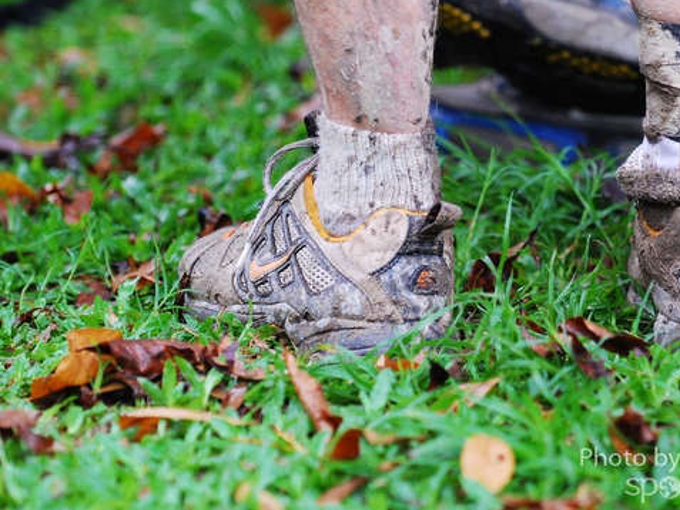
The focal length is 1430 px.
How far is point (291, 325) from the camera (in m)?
1.145
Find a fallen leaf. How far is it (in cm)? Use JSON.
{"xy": [168, 413], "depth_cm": 102.0}
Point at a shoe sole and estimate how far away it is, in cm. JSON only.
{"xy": [322, 328], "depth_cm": 111.6}
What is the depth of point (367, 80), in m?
1.068
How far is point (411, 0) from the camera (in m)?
1.053
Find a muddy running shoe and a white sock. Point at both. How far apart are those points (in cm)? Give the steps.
Muddy running shoe: pixel (325, 268), depth ~ 112.1 cm
White sock: pixel (372, 173), depth ~ 109.9 cm
Gap in the image plane ~ 8.3 cm
Depth gap = 112.1 - 109.9 = 2.2 cm
Total distance = sqrt(gap in the image plane**2 + depth gap**2) = sqrt(8.3**2 + 2.2**2) = 8.6 cm
